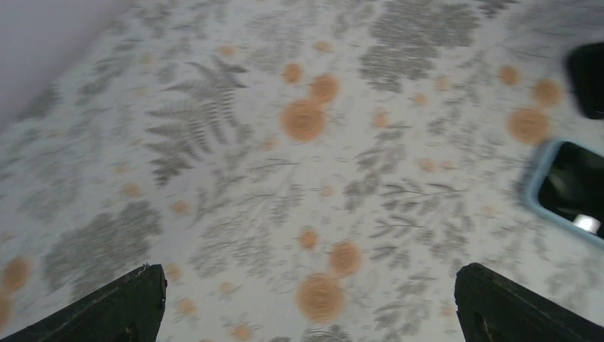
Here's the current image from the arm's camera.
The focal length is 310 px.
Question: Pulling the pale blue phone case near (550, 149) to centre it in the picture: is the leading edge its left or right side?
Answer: left

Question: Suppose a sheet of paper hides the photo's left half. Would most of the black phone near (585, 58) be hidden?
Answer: no

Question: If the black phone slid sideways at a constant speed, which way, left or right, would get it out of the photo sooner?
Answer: right

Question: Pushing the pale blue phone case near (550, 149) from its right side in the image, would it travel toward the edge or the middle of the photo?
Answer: the middle

